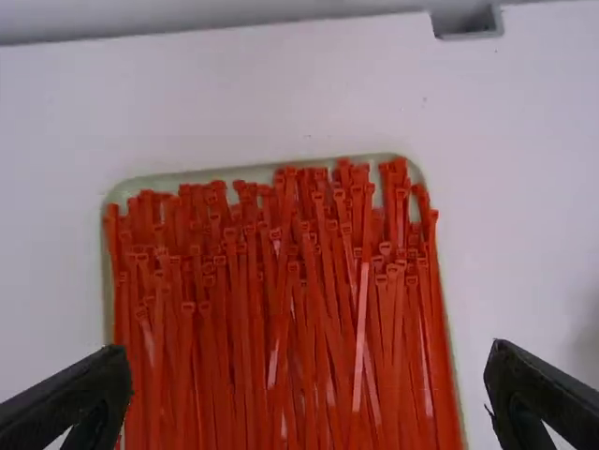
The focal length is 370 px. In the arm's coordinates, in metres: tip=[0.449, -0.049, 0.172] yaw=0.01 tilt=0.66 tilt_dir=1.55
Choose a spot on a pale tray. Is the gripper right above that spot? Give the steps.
Pale tray: pixel (188, 174)
Going straight down, the gripper lands at: (303, 324)
Offset right in the picture ≈ -0.093 m
Offset up in the picture ≈ 0.117 m
Picture right, in the arm's axes = (cos(yaw), sin(yaw)) = (cos(0.01), sin(0.01)) = (1.000, 0.010)
Picture up, in the arm's axes = (-sin(yaw), cos(yaw)) = (-0.010, 1.000)
Move = offset right × picture right + offset up × picture up = -0.093 × (1.000, 0.010) + 0.117 × (-0.010, 1.000) = (-0.094, 0.116) m
New position = tip + move = (0.449, -0.049) + (-0.094, 0.116) = (0.355, 0.067) m
Length of the move = √((-0.094)² + 0.116²) = 0.149 m
Lined up (within 0.02 m)? 0.149 ≥ 0.02, so no
